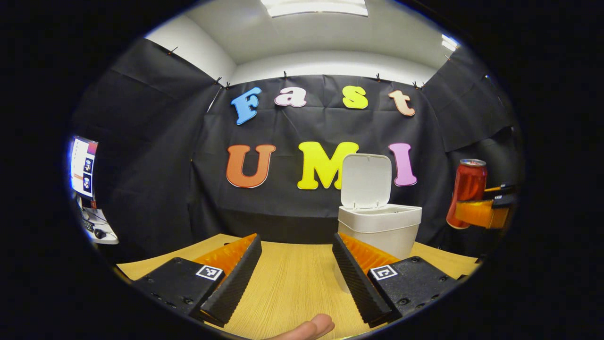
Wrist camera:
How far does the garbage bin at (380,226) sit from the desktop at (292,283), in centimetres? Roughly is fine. 32cm.
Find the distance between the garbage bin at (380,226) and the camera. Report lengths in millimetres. 236mm.
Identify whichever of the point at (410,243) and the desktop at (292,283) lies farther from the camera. The desktop at (292,283).
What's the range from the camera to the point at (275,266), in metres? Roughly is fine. 0.43m.
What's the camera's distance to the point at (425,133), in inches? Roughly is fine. 28in.
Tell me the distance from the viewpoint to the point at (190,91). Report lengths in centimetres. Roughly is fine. 68cm.
